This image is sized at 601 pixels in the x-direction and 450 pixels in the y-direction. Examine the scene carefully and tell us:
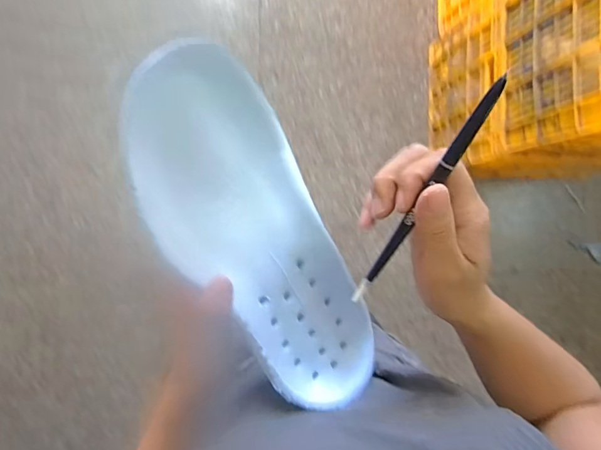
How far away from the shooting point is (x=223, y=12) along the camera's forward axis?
1271 millimetres

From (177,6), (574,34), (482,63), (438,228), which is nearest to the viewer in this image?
(438,228)

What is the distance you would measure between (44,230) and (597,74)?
53.46 inches

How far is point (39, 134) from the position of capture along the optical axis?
1.193 m

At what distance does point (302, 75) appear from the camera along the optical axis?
1.317 m

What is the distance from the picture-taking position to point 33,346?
1196mm

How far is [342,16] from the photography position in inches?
53.01

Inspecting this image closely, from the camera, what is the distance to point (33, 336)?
1.194m

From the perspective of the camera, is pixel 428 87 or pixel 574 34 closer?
pixel 574 34

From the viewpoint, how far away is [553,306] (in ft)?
4.723

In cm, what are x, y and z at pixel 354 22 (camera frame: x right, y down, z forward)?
(17.1, -64.4, 135.5)

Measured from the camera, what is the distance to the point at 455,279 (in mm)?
257

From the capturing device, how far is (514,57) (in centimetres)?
99.3

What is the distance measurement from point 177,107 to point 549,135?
870mm

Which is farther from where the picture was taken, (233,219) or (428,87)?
(428,87)

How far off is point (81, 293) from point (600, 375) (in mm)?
1949

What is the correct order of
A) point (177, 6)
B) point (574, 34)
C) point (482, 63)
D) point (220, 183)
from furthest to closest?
1. point (177, 6)
2. point (482, 63)
3. point (574, 34)
4. point (220, 183)

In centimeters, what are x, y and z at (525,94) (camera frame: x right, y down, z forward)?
(50.8, -29.5, 96.1)

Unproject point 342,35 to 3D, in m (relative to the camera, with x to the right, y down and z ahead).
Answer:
(0.134, -0.599, 1.344)

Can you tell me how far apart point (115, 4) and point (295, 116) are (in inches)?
24.00

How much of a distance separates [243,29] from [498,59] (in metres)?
0.720

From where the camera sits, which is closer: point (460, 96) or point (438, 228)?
point (438, 228)

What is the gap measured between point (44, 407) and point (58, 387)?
0.072 metres
